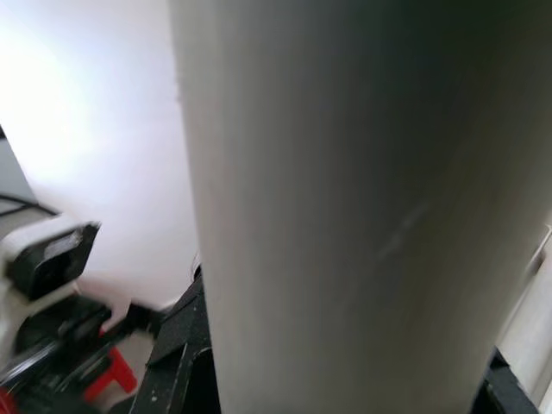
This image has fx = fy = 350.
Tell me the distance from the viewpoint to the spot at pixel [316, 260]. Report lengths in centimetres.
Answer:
I'd say 4.8 cm.
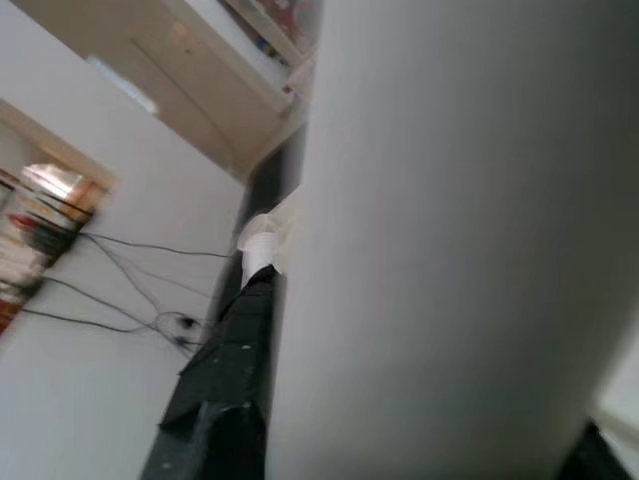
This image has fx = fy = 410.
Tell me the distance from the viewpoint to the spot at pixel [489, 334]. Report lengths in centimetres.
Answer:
I'd say 5.1 cm.
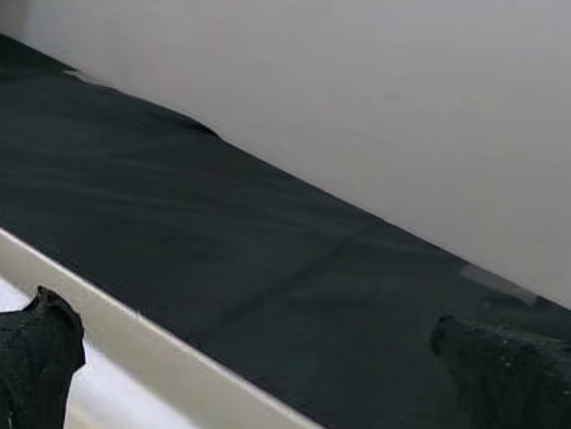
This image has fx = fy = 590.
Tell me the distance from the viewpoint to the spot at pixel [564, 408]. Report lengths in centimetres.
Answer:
I'd say 7.2 cm.
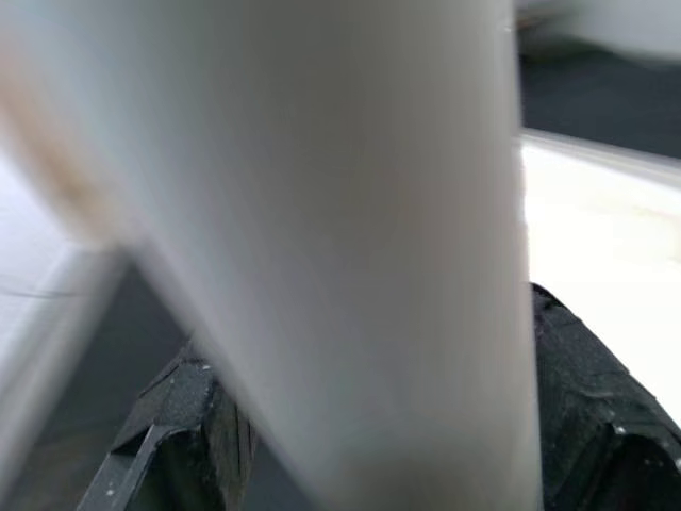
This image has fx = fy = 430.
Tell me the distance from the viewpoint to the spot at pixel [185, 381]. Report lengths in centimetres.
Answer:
I'd say 6.6 cm.
